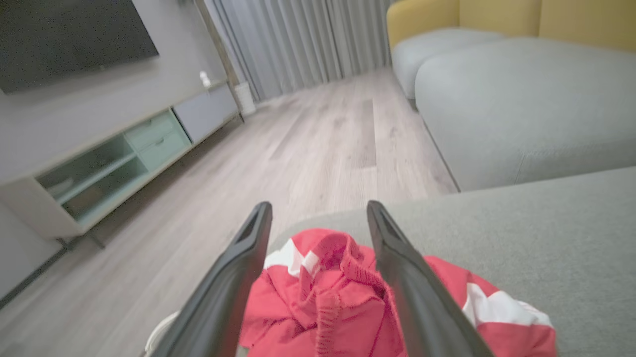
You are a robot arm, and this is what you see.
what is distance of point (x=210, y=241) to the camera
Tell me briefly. The z-distance from the camera to point (x=210, y=241) is 1087 mm.
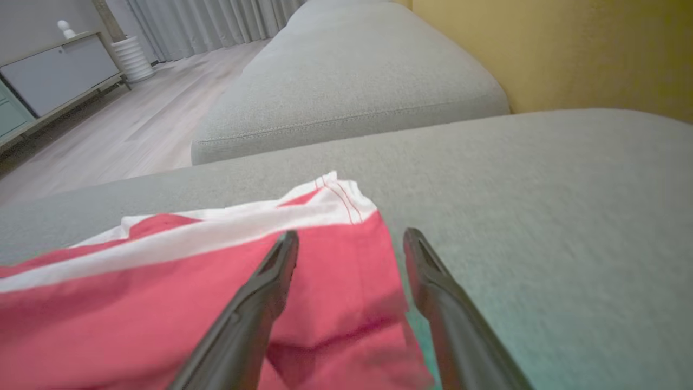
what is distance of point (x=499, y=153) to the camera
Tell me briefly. The z-distance from the camera to point (x=499, y=153) is 215 mm.
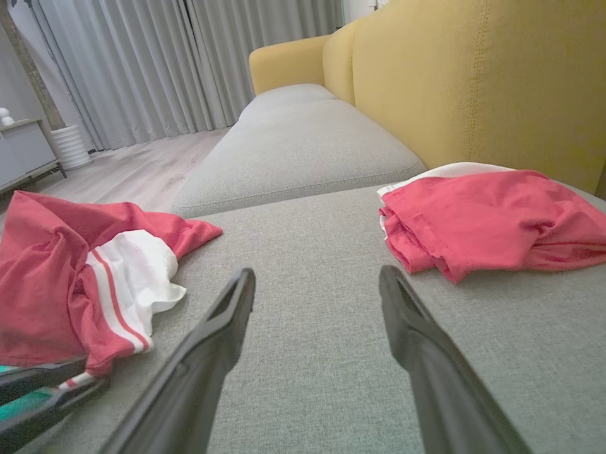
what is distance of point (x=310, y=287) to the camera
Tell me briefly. The z-distance from the camera to point (x=310, y=287) is 256 mm.
